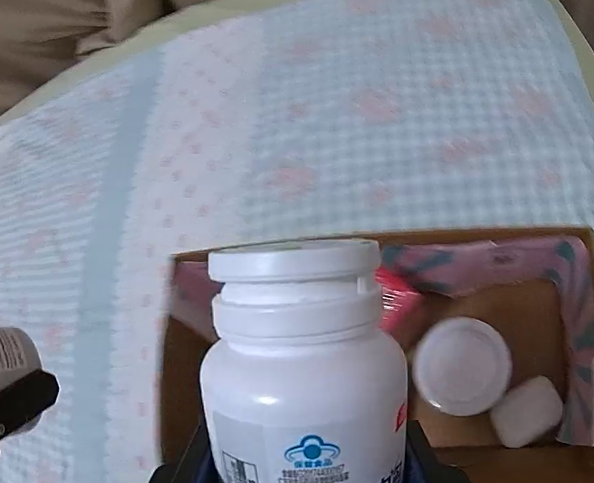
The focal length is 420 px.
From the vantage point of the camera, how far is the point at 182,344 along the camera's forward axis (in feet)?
1.007

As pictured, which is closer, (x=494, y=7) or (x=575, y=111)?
(x=575, y=111)

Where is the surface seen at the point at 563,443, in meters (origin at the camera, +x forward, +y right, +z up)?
(0.229, 0.193, -0.135)

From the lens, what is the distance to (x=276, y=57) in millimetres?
501

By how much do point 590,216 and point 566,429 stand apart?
183 millimetres

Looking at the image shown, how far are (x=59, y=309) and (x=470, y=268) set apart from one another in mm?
486

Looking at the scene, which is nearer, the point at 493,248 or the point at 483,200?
the point at 493,248

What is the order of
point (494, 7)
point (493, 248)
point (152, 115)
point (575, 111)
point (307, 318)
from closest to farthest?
point (307, 318) < point (493, 248) < point (575, 111) < point (494, 7) < point (152, 115)

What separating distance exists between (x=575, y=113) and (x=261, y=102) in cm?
34.4

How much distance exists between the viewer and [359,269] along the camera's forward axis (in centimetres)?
8.4

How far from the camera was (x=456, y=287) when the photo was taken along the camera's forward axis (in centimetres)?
30.2

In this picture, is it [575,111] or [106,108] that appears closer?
[575,111]

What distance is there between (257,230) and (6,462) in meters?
0.485

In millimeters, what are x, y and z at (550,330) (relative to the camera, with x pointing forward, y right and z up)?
(277, 199, -61)

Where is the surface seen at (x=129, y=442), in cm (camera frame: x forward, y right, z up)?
(37.6, -18.0, -20.3)

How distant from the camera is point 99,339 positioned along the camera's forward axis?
0.440 metres

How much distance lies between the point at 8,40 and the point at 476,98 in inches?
36.79

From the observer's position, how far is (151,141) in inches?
20.77

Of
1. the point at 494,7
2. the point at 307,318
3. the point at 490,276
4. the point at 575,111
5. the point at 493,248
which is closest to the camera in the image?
the point at 307,318

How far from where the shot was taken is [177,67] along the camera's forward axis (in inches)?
22.42

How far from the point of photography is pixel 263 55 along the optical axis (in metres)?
0.512

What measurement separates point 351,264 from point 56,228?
0.586 metres

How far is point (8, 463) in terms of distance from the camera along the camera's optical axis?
16.59 inches
